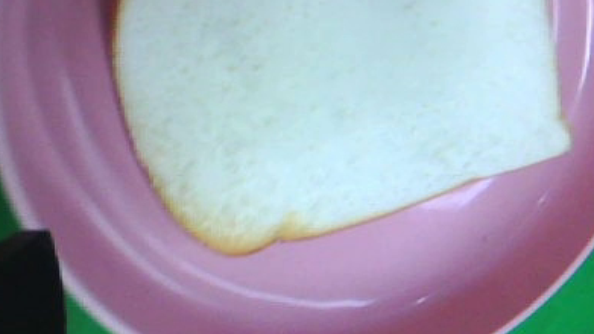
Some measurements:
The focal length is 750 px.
1. Tell me whether the jaws would still fall short of the plate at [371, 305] once pushed 20 cm along their axis. (yes/no)
No.
2. What would it take, sideways and vertically, for the arm to point at the plate? No need to be exact. Answer in a sentence.
That's 1 cm to the right and 9 cm down.
